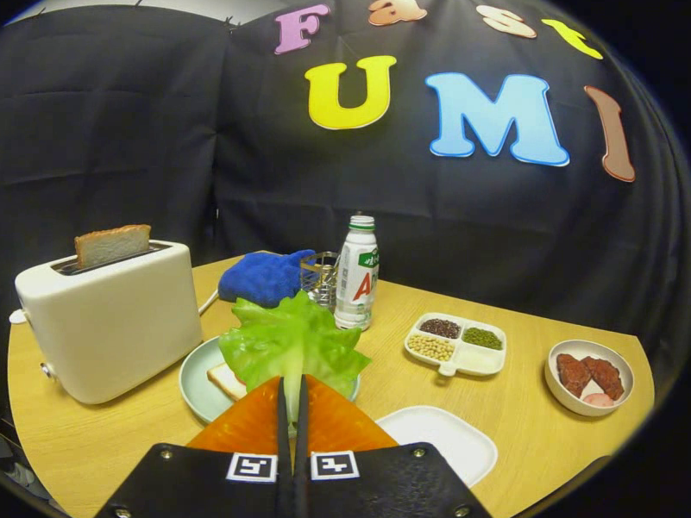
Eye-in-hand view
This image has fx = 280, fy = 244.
### Find a white tray. Give the pixel, then the depth in cm.
[442, 438], 22.7 cm

### Point to the pale green plate, then give the depth in cm.
[192, 382], 25.9 cm

### Find a white toaster and give the pixel.
[110, 330]

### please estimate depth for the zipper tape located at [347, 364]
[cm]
I can't find the zipper tape in this picture.

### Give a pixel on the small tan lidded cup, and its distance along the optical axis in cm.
I can't answer that: there isn't a small tan lidded cup in the photo.

